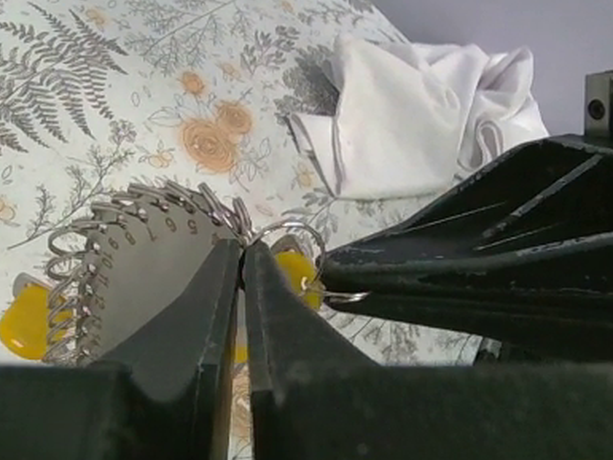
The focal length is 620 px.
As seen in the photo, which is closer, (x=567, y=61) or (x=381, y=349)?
(x=381, y=349)

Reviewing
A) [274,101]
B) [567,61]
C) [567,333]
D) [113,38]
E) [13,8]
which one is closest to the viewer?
[567,333]

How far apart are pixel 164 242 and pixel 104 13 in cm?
30.7

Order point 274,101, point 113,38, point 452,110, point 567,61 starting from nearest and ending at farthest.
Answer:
1. point 113,38
2. point 274,101
3. point 452,110
4. point 567,61

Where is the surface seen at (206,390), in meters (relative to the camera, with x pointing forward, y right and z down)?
(0.068, -0.011, 0.017)

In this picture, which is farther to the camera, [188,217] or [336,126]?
[336,126]

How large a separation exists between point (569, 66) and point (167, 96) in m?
0.484

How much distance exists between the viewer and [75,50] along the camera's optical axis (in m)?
0.378

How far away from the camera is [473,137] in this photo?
1.891ft

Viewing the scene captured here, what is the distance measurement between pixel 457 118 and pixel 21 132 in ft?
1.194

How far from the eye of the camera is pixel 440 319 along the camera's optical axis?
153 mm

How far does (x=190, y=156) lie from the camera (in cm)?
39.0

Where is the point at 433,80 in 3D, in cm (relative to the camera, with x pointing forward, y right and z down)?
(54.0, 11.0, -13.1)

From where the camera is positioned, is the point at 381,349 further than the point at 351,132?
No

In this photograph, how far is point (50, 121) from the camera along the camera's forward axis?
0.337 m

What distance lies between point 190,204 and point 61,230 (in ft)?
0.571

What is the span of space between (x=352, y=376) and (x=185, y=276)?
0.453 ft

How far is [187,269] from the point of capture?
0.550ft

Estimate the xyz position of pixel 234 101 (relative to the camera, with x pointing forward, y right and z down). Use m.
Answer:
(0.447, -0.053, -0.095)

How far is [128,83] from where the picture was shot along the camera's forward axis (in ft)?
1.283

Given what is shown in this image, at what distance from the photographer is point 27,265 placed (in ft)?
0.942

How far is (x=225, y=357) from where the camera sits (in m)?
0.088

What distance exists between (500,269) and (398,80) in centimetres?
39.6
